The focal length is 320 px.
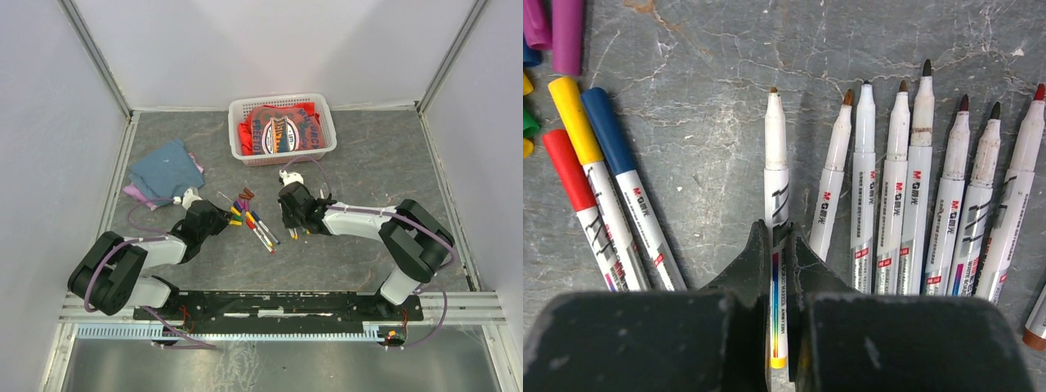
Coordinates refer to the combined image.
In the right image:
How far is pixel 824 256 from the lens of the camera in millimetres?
152

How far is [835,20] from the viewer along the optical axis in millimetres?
138

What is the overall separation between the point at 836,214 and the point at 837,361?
0.418ft

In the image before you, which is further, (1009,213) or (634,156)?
(634,156)

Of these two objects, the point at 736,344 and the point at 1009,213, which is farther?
the point at 1009,213

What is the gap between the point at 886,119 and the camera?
0.14 m

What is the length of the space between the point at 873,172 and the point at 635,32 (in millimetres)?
130

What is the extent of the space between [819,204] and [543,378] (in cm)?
12.5

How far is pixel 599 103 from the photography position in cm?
15.0

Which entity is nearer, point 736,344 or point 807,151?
point 736,344

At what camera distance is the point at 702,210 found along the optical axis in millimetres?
165

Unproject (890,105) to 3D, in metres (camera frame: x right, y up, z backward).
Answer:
(0.048, 0.041, -0.143)

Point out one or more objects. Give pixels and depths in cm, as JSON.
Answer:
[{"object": "uncapped pen", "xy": [776, 147], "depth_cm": 12.3}]

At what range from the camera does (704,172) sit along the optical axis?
0.526ft

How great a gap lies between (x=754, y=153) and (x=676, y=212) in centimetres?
5.3

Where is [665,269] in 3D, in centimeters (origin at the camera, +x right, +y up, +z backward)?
(-6.1, -3.8, -16.4)

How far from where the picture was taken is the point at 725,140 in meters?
0.15

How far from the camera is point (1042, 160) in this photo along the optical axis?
13.9cm
